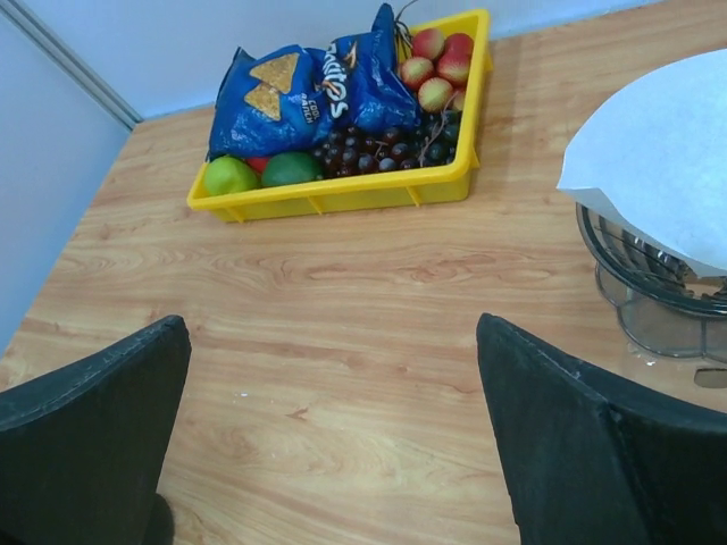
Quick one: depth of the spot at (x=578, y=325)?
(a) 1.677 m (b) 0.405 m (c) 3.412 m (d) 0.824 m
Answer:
b
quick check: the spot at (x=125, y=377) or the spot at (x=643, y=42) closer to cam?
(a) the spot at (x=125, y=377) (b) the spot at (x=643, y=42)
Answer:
a
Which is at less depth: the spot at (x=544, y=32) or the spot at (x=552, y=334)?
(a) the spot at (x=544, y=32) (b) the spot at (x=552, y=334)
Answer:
b
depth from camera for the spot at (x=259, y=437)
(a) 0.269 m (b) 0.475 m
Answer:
b
